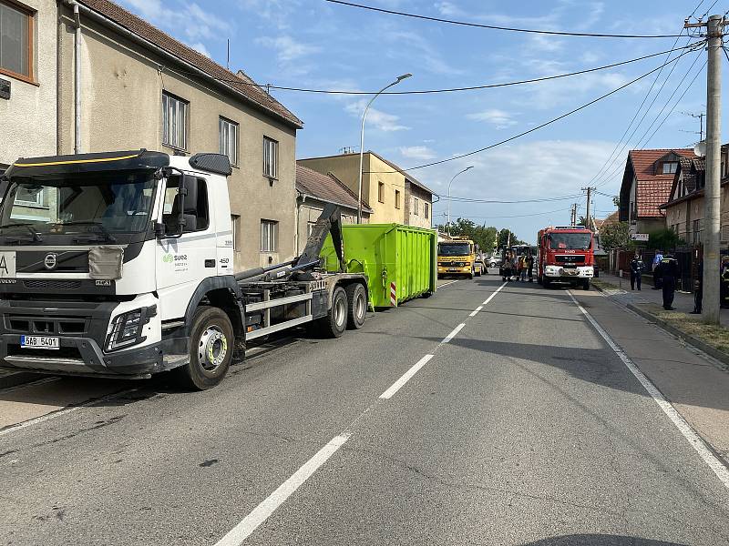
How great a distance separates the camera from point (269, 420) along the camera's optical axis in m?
5.69

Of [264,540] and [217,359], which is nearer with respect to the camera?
[264,540]

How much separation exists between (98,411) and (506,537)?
14.5 feet

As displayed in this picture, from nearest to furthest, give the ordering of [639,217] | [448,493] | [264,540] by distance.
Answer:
1. [264,540]
2. [448,493]
3. [639,217]

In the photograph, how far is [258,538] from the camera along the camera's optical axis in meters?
3.34

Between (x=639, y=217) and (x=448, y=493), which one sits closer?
(x=448, y=493)

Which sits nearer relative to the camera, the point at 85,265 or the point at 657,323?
the point at 85,265

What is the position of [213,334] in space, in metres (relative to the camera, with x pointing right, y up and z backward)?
(-1.77, -0.72, -6.93)

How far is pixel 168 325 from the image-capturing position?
20.3 ft

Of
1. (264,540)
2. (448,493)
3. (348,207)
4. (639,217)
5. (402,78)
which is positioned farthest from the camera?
(639,217)

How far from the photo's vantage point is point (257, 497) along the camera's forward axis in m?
3.91

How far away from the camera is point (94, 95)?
1201 centimetres

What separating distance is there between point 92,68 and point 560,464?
11635 millimetres

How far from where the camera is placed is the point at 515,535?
3414mm

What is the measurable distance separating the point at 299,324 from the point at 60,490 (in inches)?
233

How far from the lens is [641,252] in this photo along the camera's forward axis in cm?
3575

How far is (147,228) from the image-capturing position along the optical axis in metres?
5.98

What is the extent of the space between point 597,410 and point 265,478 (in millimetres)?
3685

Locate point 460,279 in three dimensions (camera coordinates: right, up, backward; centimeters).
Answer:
(586, -42, -3603)

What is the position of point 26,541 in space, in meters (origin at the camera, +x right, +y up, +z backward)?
(-1.88, -1.50, -3.29)

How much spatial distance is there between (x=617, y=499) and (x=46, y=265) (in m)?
5.48

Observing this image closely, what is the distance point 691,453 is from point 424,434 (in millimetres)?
2216

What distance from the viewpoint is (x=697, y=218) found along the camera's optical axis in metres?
30.8
